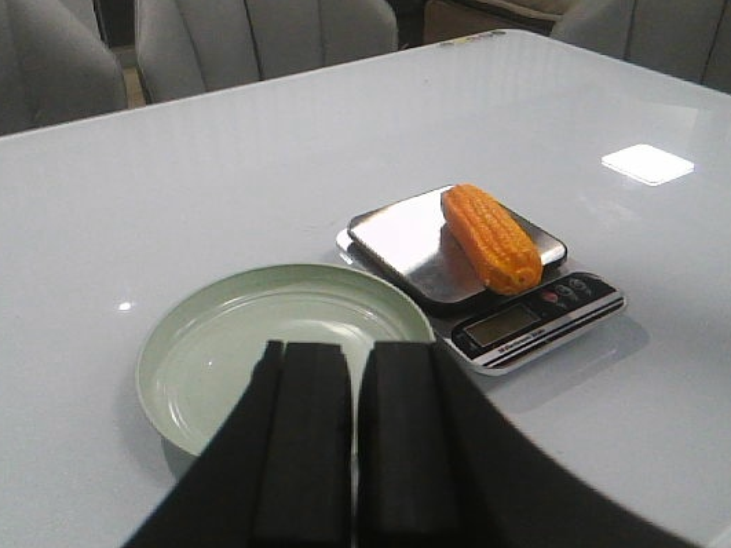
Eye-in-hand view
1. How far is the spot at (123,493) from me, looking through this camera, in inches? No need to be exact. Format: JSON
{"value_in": 16}
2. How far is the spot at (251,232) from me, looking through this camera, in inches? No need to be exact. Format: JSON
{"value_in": 25}
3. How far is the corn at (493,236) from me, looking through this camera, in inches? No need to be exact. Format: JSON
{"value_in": 19}
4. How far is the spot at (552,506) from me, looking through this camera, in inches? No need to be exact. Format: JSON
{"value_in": 3}
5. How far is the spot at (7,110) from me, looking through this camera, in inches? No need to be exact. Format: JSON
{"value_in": 40}
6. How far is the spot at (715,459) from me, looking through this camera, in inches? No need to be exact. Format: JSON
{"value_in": 16}
